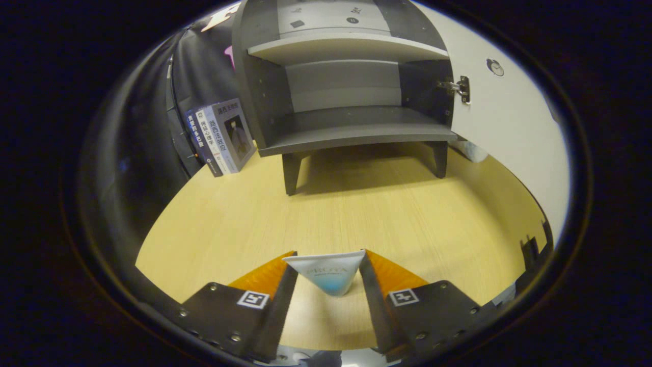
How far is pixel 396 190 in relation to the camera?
0.307 metres

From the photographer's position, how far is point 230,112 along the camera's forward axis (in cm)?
37.7

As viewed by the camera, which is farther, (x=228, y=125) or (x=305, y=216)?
(x=228, y=125)

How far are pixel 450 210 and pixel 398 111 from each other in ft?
0.968

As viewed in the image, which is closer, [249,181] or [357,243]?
[357,243]

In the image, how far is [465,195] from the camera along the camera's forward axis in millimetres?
264

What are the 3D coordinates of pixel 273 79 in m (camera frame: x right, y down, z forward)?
(-0.120, -0.266, 0.262)

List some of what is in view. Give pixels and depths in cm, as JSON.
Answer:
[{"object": "small grey cabinet", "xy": [351, 132], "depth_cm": 25.2}, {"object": "wooden table", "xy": [356, 214], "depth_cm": 27.5}]

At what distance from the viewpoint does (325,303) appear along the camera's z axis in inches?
6.44

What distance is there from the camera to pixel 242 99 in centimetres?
18.3

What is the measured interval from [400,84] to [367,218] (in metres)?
0.463

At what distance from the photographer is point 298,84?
0.382m

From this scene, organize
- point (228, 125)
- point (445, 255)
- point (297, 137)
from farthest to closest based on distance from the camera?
point (228, 125), point (297, 137), point (445, 255)

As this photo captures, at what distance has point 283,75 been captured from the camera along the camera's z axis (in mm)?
328

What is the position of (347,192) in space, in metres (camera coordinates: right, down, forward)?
(0.032, 0.006, 0.319)

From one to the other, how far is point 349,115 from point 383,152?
0.149m

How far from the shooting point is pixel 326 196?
0.318m

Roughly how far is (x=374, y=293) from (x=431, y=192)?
0.889 feet
